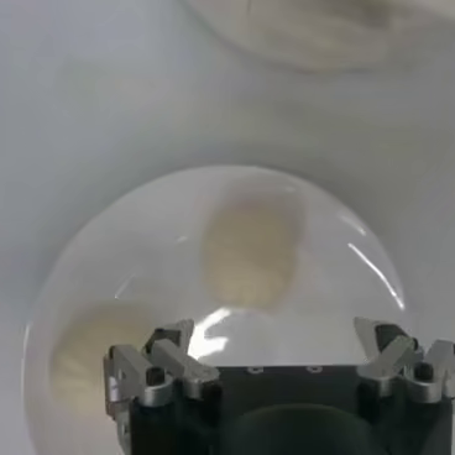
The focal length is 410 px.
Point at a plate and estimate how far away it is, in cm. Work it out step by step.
Position in the image: (340, 284)
Opposite edges: (29, 352), (370, 231)
Span in pixels = √((370 − 29)² + (352 − 231)²) = 362 px
Actual span ≈ 27.8 cm
Depth = focal length × actual span ÷ span in pixels = 410 × 27.8 ÷ 362 = 31.5 cm
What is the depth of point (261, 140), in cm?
34.0
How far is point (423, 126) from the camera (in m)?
0.369
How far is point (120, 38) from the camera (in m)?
0.319
